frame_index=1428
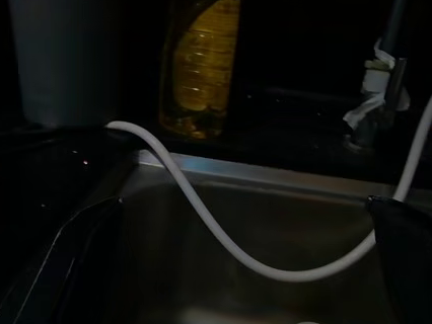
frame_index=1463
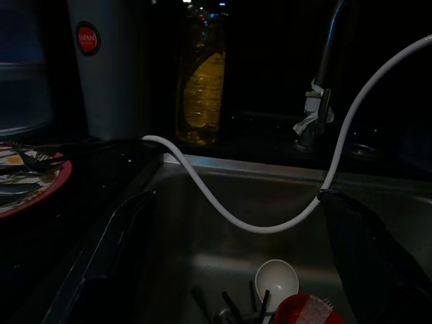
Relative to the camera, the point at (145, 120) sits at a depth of 0.494 m.
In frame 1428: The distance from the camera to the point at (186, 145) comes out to 0.480 m.
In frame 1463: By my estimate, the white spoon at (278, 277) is 0.473 m from the camera.
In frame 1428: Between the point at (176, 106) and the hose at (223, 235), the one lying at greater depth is the point at (176, 106).
